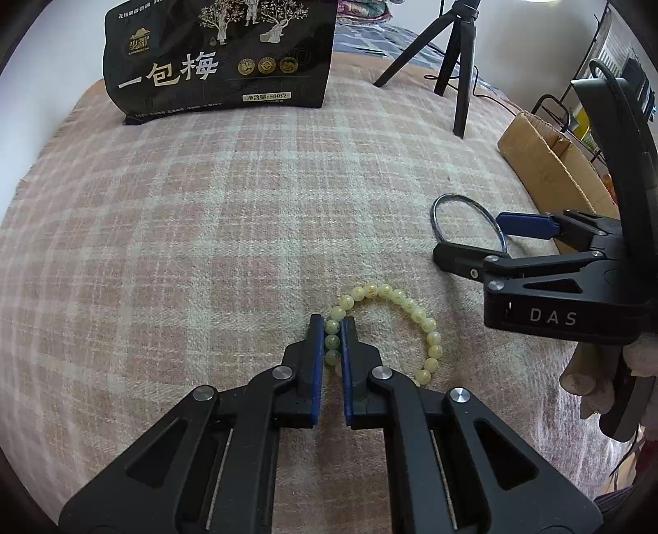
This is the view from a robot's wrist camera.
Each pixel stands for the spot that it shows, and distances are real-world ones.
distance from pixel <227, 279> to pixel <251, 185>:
68 mm
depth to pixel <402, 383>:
70 mm
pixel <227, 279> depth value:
124 mm
